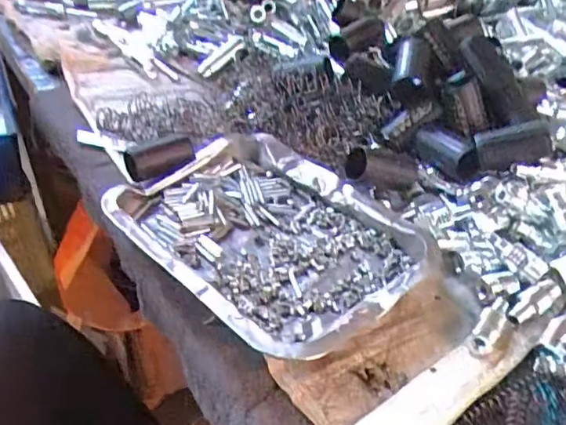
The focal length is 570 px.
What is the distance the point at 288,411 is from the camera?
37.8cm

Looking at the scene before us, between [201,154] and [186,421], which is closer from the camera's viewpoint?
[201,154]

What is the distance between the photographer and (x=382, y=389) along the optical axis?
0.39 meters

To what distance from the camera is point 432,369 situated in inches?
15.83

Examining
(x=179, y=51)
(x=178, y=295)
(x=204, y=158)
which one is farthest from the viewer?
(x=179, y=51)

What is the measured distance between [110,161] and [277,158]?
176 millimetres

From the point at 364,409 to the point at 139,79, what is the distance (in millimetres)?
528

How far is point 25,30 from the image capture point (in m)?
0.91

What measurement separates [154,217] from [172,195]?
0.03 metres

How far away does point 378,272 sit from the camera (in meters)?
0.46

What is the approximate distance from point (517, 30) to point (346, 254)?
1.504 ft

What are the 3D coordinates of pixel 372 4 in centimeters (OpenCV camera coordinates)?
(11.5, -26.7, 73.0)

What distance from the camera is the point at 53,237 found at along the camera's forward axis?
118.4 centimetres

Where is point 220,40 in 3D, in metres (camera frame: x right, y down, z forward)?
(-0.084, -0.233, 0.769)

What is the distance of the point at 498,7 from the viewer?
0.90 m

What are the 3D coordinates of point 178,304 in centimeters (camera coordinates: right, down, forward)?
(-8.1, 7.1, 43.8)

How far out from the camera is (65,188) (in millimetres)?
1160

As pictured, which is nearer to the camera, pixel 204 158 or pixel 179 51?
pixel 204 158

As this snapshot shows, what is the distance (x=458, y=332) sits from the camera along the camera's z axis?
42.7 cm

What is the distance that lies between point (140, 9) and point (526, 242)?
0.69 m

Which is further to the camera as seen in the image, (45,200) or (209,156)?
(45,200)

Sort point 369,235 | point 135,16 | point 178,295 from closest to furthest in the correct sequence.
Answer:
1. point 178,295
2. point 369,235
3. point 135,16

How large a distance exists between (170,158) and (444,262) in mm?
279
